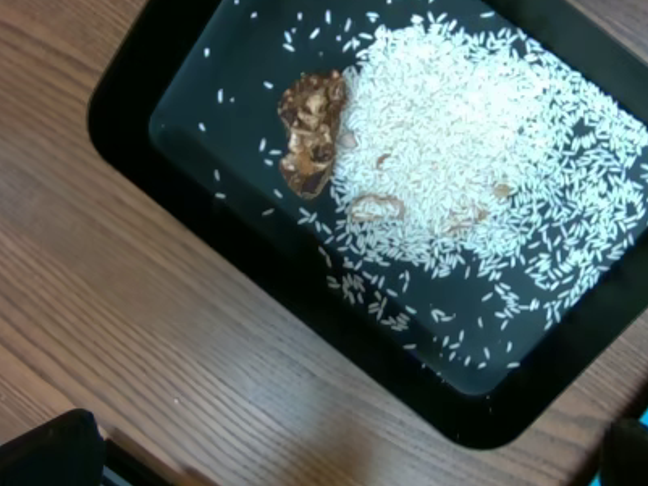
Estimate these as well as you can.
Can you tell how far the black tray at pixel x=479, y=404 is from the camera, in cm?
28.9 centimetres
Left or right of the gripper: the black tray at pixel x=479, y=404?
right
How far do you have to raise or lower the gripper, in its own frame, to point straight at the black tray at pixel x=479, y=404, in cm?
12.9 centimetres down
